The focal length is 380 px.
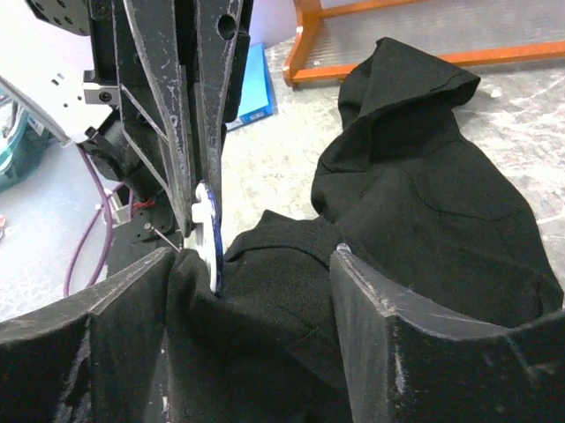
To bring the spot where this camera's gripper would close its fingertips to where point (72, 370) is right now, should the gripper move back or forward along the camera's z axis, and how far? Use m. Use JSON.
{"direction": "back", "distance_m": 0.078}

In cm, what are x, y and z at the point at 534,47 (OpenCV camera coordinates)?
(29.8, -19.5, 46.1)

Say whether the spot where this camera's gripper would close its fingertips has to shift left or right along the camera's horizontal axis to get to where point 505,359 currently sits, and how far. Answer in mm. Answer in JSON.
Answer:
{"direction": "right", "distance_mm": 38}

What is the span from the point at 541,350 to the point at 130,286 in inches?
3.56

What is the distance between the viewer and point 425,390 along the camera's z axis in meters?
0.063

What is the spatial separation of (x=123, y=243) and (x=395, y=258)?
38.3cm

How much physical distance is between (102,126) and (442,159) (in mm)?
407

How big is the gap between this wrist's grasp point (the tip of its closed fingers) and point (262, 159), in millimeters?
414

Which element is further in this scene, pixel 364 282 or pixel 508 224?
pixel 508 224

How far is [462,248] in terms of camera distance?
37.3 centimetres

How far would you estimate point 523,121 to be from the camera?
43.6 cm

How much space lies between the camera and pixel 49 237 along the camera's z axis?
626 millimetres

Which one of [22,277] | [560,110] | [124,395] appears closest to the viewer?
[124,395]

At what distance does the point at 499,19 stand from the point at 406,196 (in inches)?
12.79

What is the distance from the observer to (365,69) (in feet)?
1.658

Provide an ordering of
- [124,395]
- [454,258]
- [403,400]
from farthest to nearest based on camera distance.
[454,258] → [124,395] → [403,400]

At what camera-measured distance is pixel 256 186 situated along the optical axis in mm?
525

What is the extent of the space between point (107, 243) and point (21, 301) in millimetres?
205

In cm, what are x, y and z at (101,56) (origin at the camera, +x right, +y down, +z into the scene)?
(-8.7, -7.4, 17.9)

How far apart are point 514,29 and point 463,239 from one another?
0.331m

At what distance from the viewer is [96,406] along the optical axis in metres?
0.081

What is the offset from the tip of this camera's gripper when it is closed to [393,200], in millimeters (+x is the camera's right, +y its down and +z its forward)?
(127, -30, 254)

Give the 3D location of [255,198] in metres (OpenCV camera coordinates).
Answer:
(-0.037, -0.017, 0.514)

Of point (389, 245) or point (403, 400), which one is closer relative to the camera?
point (403, 400)

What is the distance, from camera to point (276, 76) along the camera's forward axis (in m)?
0.658

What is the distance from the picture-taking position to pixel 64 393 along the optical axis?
0.068 metres

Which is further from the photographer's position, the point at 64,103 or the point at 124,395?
the point at 64,103
